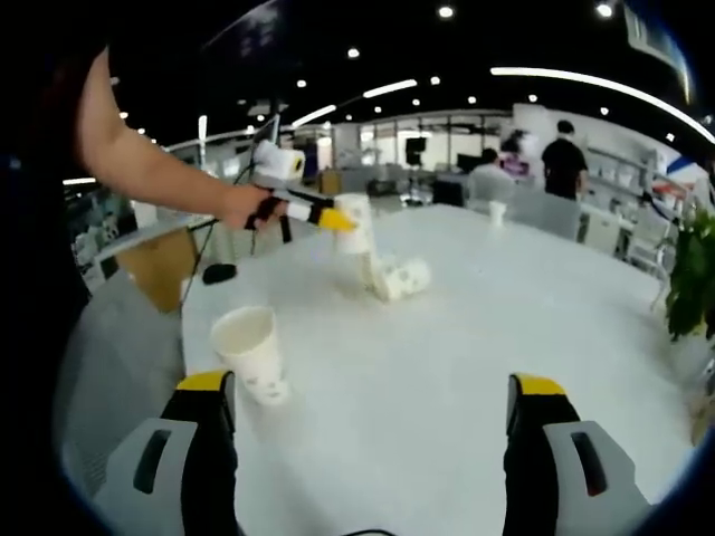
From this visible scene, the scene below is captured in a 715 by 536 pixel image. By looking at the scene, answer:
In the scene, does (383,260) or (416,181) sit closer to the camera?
(383,260)

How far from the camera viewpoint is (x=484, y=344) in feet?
0.990

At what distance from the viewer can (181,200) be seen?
265mm

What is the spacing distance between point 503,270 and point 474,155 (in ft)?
17.632

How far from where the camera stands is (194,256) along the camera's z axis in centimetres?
156.3

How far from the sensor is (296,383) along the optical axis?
0.257 m

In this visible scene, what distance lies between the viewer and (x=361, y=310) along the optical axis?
0.390 metres

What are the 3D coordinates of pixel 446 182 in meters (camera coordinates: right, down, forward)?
(1.520, -1.770, 4.294)

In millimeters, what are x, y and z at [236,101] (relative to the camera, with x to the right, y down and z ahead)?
(-2825, -3629, 3443)

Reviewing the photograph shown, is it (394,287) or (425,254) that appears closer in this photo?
(394,287)

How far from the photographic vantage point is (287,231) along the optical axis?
82.9cm

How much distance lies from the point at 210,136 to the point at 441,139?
6.186m

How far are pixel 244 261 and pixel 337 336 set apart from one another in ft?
1.374

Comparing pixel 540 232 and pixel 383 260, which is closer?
pixel 383 260

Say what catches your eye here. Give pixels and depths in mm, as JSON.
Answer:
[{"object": "small cup", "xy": [496, 212], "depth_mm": 828}, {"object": "white table", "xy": [469, 335], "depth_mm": 321}]

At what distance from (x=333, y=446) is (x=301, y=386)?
89mm

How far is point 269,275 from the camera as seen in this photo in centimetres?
51.7

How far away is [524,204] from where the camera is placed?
88.4 cm
